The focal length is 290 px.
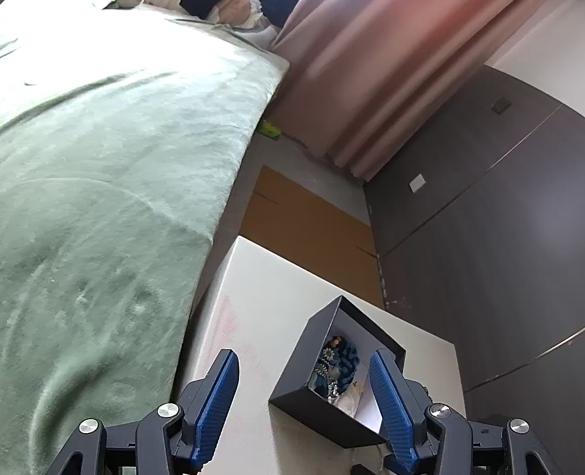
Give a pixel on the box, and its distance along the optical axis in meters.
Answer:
[295,397], 0.203 meters

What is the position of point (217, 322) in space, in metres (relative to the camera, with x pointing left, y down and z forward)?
(0.070, 0.077, 0.251)

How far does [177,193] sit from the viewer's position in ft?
1.081

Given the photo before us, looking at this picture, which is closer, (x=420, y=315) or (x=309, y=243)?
(x=420, y=315)

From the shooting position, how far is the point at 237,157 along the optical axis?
463mm

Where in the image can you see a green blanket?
(44, 189)

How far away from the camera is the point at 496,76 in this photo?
1.048 meters

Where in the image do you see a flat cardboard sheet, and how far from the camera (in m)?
(300,217), 1.230 m

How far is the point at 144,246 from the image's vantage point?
10.13 inches

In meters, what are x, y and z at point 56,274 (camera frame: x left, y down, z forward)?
(0.205, 0.023, 0.186)

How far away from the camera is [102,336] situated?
7.13 inches

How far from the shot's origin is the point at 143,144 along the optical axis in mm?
350

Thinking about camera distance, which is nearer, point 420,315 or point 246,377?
point 246,377

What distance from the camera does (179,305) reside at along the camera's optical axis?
0.243 metres

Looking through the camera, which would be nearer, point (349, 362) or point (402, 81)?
point (349, 362)

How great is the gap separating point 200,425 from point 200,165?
1.229 feet

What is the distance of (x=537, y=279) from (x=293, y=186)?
1.092m

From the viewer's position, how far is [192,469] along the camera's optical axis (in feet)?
0.181

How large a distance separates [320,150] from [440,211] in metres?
0.775

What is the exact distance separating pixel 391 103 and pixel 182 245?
1.455 m
